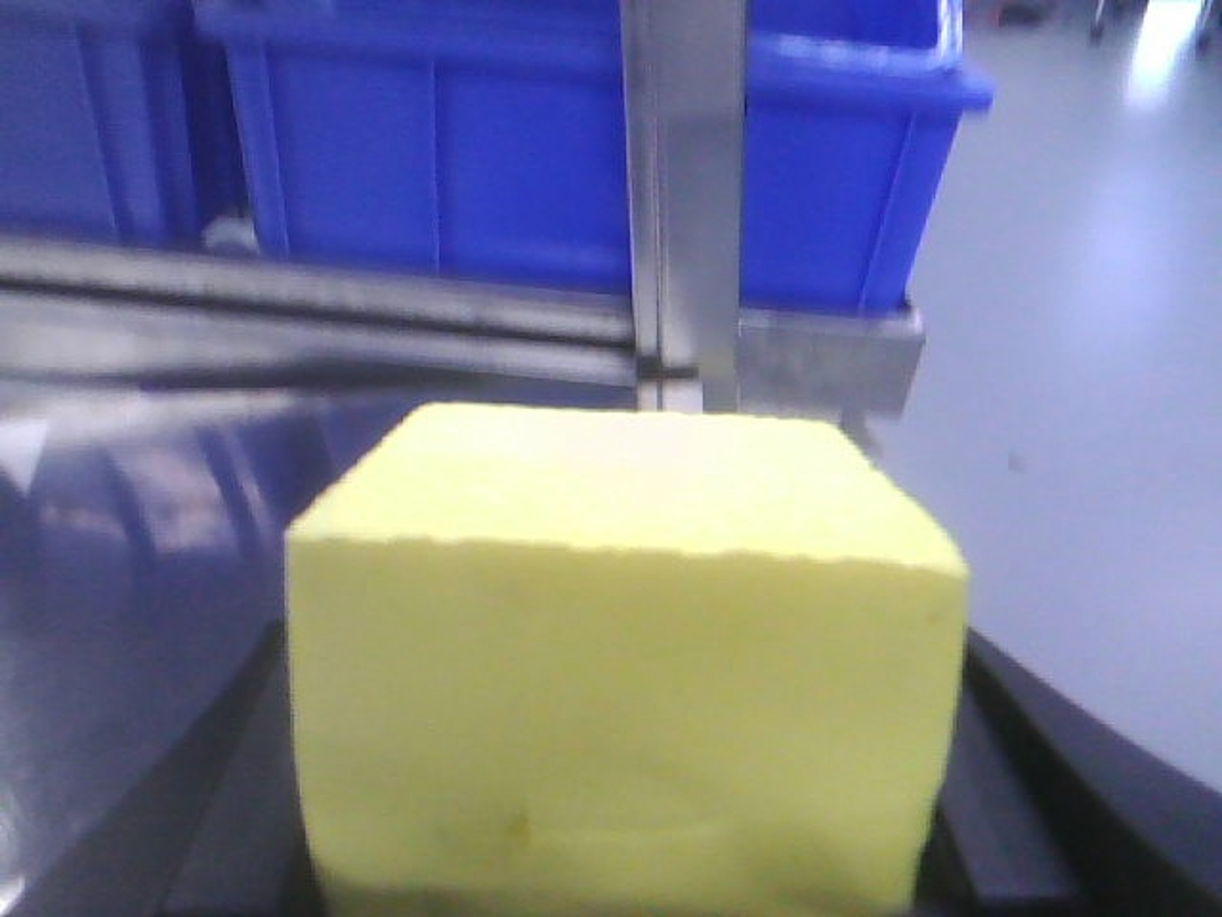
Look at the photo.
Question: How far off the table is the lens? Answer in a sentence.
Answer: The camera is at 29.6 centimeters.

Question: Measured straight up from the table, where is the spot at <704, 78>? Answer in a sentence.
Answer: It's 17.8 centimeters up.

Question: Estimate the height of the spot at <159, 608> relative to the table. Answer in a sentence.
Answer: It's 0.0 centimeters up.

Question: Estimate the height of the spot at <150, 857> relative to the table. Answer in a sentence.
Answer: It's 22.9 centimeters up.

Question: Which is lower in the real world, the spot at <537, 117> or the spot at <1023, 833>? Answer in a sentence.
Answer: The spot at <537, 117> is lower.

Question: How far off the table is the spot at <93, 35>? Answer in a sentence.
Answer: Its height is 19.9 centimeters.

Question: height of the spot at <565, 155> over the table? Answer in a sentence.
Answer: It's 11.7 centimeters up.

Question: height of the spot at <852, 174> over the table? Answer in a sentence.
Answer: Its height is 10.0 centimeters.

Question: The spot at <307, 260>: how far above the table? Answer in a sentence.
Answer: It's 5.6 centimeters up.

